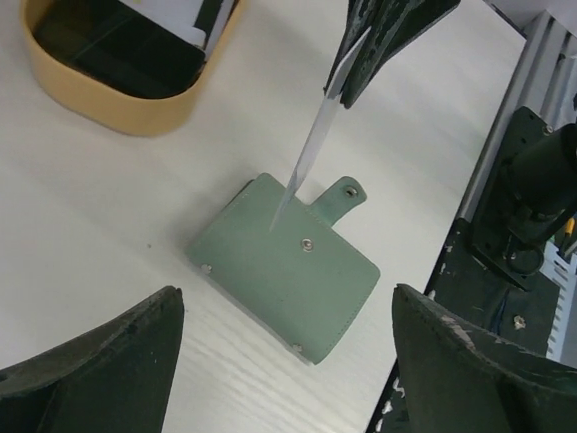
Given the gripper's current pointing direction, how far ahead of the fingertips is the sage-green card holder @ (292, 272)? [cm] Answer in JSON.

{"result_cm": 7.3}

